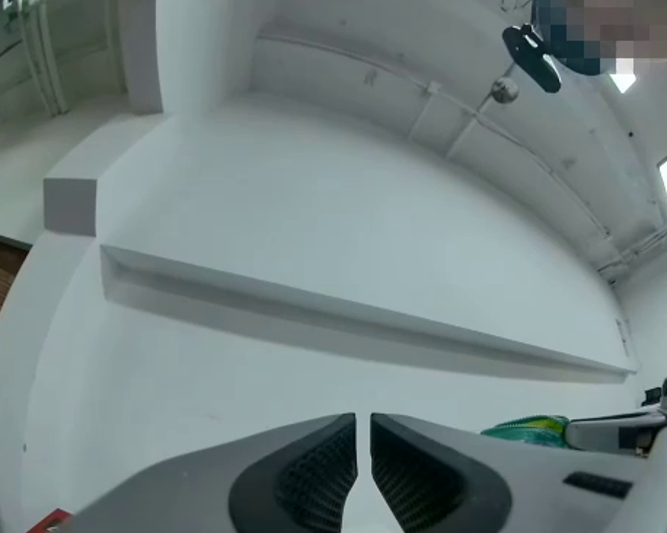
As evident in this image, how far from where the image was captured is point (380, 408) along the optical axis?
68.1 cm

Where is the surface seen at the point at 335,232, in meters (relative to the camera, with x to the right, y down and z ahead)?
(0.008, -0.138, 0.897)

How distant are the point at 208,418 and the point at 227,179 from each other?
931 millimetres

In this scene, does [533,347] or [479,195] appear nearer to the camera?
[533,347]

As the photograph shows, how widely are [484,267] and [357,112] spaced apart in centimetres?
154.5

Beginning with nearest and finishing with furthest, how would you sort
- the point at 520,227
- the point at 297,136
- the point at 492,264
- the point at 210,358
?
the point at 210,358 < the point at 492,264 < the point at 297,136 < the point at 520,227

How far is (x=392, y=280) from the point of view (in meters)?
0.829

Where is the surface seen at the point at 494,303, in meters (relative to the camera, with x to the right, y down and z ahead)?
(0.800, 0.162, 0.916)

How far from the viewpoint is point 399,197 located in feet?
3.838

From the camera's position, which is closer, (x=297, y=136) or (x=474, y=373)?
(x=474, y=373)

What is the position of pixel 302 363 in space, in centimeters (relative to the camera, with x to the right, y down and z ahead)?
(-11.7, 33.7, 72.7)

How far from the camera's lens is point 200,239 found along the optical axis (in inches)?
29.03

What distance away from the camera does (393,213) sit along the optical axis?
42.15 inches

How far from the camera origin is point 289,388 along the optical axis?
66.9 cm

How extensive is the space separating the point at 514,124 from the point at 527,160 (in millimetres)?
359

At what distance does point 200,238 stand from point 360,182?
2.618ft

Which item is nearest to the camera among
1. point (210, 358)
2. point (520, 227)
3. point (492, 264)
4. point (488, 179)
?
point (210, 358)

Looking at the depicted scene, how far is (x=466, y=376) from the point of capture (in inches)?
32.36

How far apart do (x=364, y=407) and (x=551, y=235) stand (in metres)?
2.723

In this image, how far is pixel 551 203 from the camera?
68.51 inches

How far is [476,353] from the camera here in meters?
0.907

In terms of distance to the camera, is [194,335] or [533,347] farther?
[533,347]

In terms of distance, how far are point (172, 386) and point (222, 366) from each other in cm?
18.5
